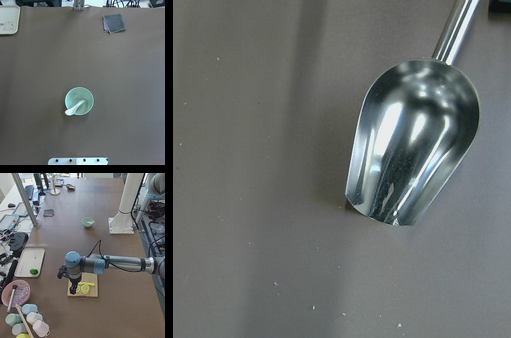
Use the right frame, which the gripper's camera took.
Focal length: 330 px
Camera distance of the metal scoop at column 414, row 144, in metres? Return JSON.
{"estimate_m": 0.294}
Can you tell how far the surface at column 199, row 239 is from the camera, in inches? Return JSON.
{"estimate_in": 12.7}
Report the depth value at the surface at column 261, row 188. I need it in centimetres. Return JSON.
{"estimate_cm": 32.1}
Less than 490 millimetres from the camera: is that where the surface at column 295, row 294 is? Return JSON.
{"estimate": true}
